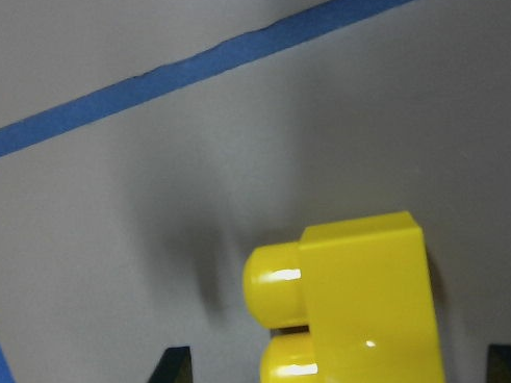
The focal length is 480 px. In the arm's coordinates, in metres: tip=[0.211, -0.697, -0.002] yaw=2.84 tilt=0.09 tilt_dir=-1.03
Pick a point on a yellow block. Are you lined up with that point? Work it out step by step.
Yellow block: pixel (369, 326)
Going straight down, the gripper lands at: (342, 350)
Gap right in the picture ≈ 0.008 m
Gap up in the picture ≈ 0.018 m
Picture right, in the arm's axes = (cos(yaw), sin(yaw)) = (cos(2.84), sin(2.84)) = (-0.955, 0.297)
Picture up, in the arm's axes = (-sin(yaw), cos(yaw)) = (-0.297, -0.955)
Move = gap right × picture right + gap up × picture up = 0.008 × (-0.955, 0.297) + 0.018 × (-0.297, -0.955) = (-0.013, -0.015) m
Target = tip + move = (0.211, -0.697) + (-0.013, -0.015) = (0.198, -0.712) m
Length of the move = √((-0.013)² + (-0.015)²) = 0.01985 m
Lined up (within 0.02 m)? 0.01985 < 0.02, so yes
